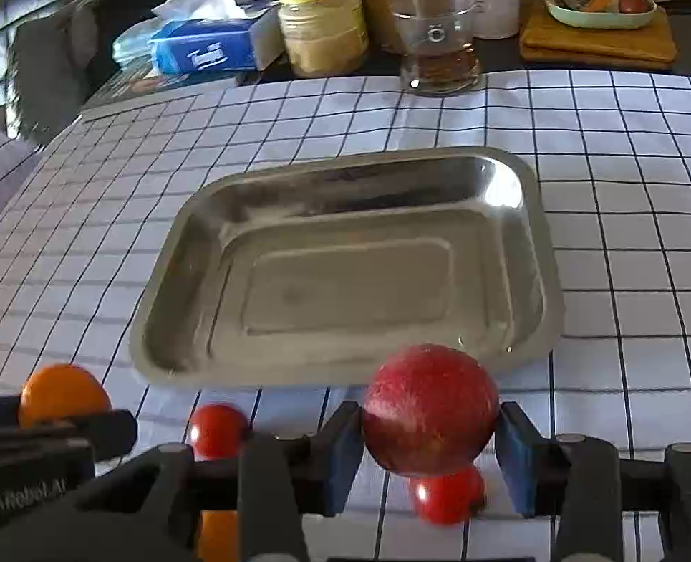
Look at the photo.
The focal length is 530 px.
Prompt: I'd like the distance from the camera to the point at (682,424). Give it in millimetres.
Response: 232 mm from the camera.

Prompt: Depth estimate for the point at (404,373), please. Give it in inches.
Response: The depth is 5.1 in.

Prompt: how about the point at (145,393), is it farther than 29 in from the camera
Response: No.

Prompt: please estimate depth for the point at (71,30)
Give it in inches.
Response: Around 31.7 in.

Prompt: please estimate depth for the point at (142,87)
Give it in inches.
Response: About 24.9 in.

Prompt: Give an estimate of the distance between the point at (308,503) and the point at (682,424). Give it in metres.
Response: approx 0.232 m

